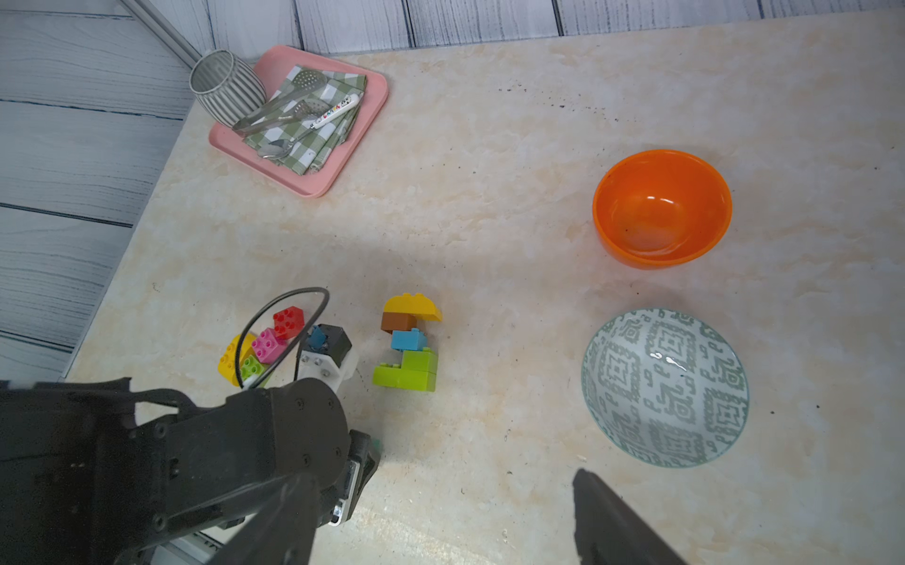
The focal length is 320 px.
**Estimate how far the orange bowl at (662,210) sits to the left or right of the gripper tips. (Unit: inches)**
8.3 inches to the right, roughly.

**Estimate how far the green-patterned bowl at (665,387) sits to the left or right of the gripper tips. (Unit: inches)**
7.6 inches to the right, roughly.

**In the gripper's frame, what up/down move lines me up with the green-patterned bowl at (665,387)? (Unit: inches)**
Shift 4.1 inches down.

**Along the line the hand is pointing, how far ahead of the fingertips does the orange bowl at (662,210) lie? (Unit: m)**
0.258 meters forward.

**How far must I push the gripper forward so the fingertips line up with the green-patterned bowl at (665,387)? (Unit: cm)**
16.0 centimeters along the approach axis.

